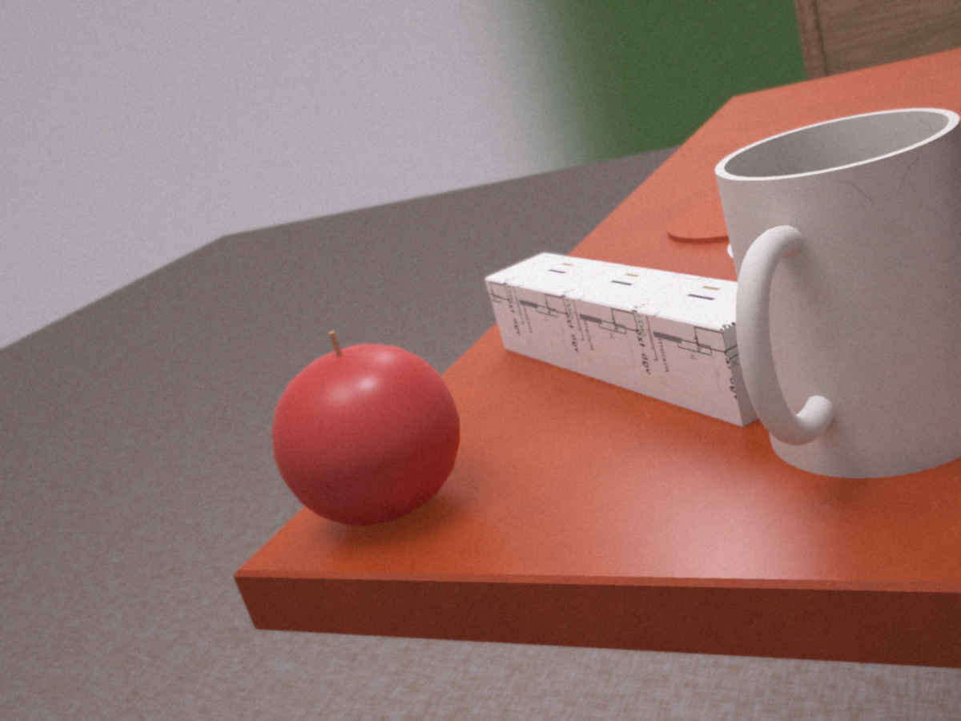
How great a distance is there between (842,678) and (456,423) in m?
1.125

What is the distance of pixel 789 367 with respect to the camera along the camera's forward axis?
349mm

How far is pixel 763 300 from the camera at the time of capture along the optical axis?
0.309 meters

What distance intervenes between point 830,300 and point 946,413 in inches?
2.21

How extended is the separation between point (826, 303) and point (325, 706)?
1.438 meters

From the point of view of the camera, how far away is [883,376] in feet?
1.092

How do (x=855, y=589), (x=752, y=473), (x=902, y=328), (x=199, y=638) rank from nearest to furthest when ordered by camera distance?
1. (x=855, y=589)
2. (x=902, y=328)
3. (x=752, y=473)
4. (x=199, y=638)

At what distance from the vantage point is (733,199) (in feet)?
1.121

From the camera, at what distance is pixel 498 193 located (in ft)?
17.196

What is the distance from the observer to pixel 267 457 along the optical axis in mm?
2677

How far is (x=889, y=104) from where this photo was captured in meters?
0.899

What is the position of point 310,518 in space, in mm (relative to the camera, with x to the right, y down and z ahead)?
(-74, 68, 442)

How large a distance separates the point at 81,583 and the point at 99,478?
663 mm

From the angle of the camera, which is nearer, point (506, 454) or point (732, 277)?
point (506, 454)

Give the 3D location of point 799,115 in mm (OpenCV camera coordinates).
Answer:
(301, -231, 965)

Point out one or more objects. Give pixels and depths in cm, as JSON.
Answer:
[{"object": "mug", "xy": [851, 290], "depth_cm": 32.4}]

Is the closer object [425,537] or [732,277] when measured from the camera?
[425,537]

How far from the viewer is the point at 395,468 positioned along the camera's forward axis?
0.385 metres
